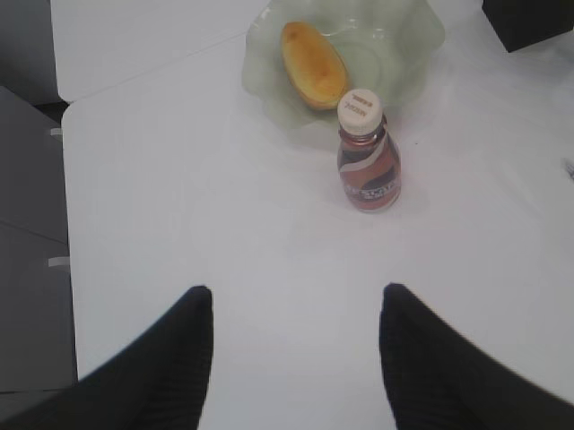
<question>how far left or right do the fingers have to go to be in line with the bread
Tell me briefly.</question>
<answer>0.025 m to the right or so.</answer>
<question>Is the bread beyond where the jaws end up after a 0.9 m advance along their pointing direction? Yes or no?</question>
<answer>no</answer>
